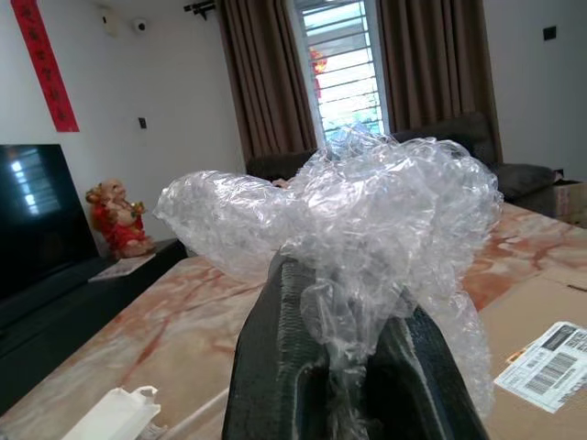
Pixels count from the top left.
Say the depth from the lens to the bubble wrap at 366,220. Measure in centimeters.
About 8.0 centimeters
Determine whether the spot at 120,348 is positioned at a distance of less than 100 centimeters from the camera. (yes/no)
Yes
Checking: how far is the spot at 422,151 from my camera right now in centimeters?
About 10.0 centimeters
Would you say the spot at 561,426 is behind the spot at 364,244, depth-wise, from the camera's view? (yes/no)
Yes
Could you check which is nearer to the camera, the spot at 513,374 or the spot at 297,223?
The spot at 297,223
